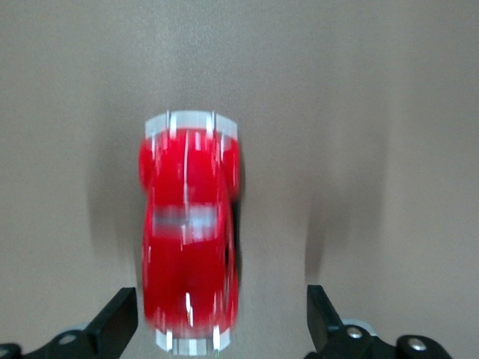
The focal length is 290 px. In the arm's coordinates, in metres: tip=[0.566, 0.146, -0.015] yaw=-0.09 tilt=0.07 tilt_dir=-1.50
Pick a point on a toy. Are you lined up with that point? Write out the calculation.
Toy: pixel (188, 164)
Where the gripper would land: (223, 292)
Error right in the picture ≈ -0.010 m
Error up in the picture ≈ 0.076 m
Picture right, in the arm's axes = (cos(yaw), sin(yaw)) = (cos(-0.09), sin(-0.09)) = (0.996, -0.090)
Picture up, in the arm's axes = (-sin(yaw), cos(yaw)) = (0.090, 0.996)
Move = error right × picture right + error up × picture up = -0.010 × (0.996, -0.090) + 0.076 × (0.090, 0.996) = (-0.003, 0.077) m
Goal = tip + move = (0.566, 0.146) + (-0.003, 0.077) = (0.563, 0.223) m
Length of the move = √((-0.003)² + 0.077²) = 0.077 m
Lined up (within 0.02 m)? 0.077 ≥ 0.02, so no
